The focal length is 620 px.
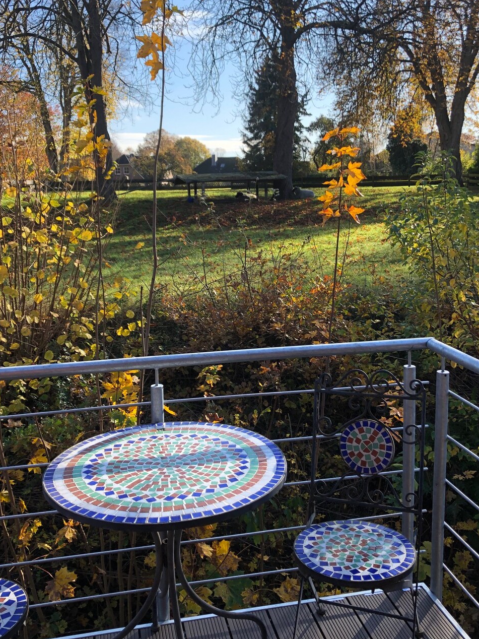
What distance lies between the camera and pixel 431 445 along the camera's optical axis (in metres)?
4.57

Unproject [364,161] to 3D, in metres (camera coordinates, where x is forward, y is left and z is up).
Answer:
(22.32, -4.50, 5.71)

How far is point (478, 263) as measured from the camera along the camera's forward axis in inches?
186

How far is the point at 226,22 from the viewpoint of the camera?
13.7m

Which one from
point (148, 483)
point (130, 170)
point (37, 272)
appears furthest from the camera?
point (130, 170)

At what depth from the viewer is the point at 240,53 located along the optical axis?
45.6ft

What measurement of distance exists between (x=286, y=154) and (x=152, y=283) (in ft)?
51.8

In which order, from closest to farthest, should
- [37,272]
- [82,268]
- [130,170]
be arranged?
1. [37,272]
2. [130,170]
3. [82,268]

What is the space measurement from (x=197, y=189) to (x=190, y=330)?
14.4 metres

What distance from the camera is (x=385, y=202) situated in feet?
53.4

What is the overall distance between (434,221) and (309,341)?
1.36m

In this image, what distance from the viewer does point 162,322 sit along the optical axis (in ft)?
18.8

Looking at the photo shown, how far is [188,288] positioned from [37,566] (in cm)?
317

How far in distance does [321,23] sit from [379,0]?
4.42 ft

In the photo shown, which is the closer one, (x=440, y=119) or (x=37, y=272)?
(x=37, y=272)

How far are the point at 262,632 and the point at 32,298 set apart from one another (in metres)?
3.09

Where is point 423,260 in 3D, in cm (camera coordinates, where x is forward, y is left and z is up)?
(491, -145, 46)

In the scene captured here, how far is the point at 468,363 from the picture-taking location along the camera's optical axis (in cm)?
223

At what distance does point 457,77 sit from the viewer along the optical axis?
52.4ft

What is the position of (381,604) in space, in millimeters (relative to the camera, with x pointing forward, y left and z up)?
(2458, -546, -1095)

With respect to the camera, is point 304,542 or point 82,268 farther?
point 82,268

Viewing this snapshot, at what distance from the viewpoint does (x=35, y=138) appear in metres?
4.46

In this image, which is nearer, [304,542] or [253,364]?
[304,542]
